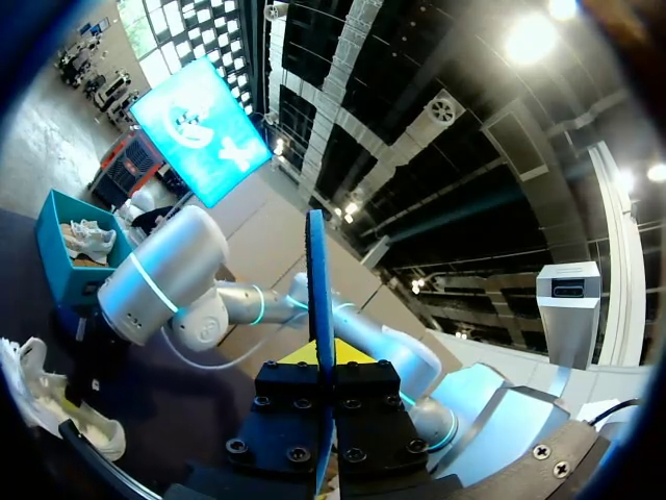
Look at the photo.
- Please estimate how far the point at [399, 115] lies from the point at [437, 282]. Measure in m. Use a full sentence.
- The distance from the point at [399, 115] to the point at [437, 282] is 6.39 meters.
- Tell me if the point at [409, 145] is beyond 9 meters from the camera.
- nope
- Tell me the distance from the viewpoint to the point at [309, 196]. Measure in m. Use a full sentence.
- From where the picture was taken, the point at [309, 196] is about 9.64 meters away.
- What distance is the point at [387, 300] from the camera at? Measure in m. Use a full sentence.
- The z-distance from the camera to the point at [387, 300] is 2.20 meters.
- Going by depth from the camera, is the point at [310, 111] the nearer one relative to the point at [437, 282]?
- yep
- In three-dimensional space, how far apart are the point at [309, 196] and the point at [293, 174]? Measure in m. Use a full sentence.
- Measured in 3D, the distance from the point at [309, 196] to the point at [293, 174] is 1.23 meters.
- The point at [293, 174] vs the point at [399, 115], which is nearer the lens? Use a full sentence.
- Measured from the camera, the closer of the point at [293, 174] and the point at [399, 115] is the point at [399, 115].
- If I drew a straight line from the point at [310, 111] to the point at [409, 145], how long would it be? Measure in m. Use a full sentence.
- The 3D distance between the point at [310, 111] and the point at [409, 145] comes to 3.59 meters.
